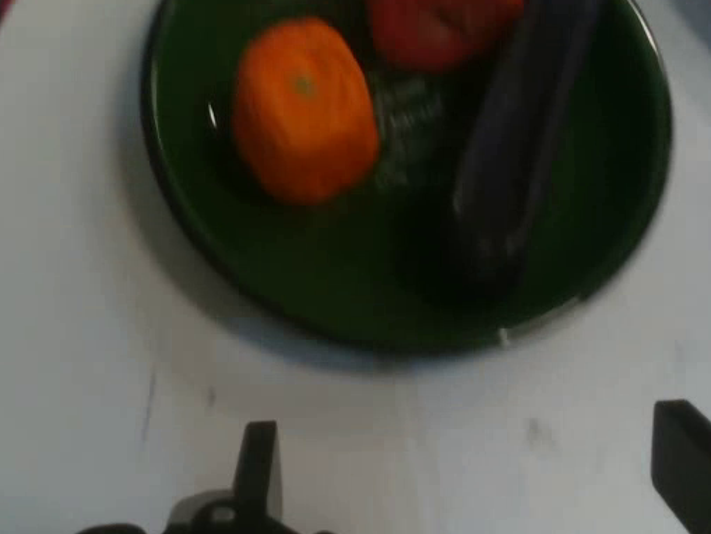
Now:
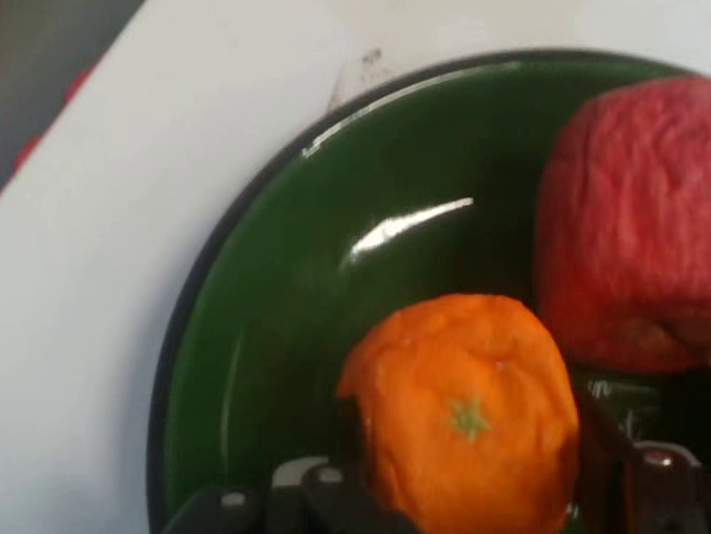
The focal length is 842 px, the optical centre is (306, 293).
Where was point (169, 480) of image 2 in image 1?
[155, 145]
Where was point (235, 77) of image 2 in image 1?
out of view
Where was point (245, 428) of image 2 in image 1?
[196, 128]
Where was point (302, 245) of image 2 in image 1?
[214, 10]
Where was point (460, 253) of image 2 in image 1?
[319, 11]
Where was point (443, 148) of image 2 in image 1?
out of view
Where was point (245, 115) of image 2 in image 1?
out of view
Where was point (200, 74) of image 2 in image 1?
out of view
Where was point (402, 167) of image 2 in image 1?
out of view
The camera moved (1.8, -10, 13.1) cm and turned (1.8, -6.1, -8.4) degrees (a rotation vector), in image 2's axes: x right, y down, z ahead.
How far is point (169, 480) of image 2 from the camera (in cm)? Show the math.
Same point in image 1: (155, 145)
Lens distortion: small
Corrected for the turn = (155, 145) rotated by (-1.8, 6.1, 8.4) degrees = (267, 160)
Disparity in y = 160 − 480 = -320 px
Pixels from centre = 160 − 293 = -133 px
Depth = (focal length × move down − pixels from centre × move ahead) ÷ disparity = (842 × (-10) − (-133) × 13.1) ÷ (-320) = (-8420 − (-1742.3)) ÷ (-320) = -6677.7 ÷ (-320) = 20.9 cm
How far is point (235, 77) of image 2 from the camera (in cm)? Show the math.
Same point in image 1: out of view, so can't triangulate
Estimated depth ≈ 27.4 cm
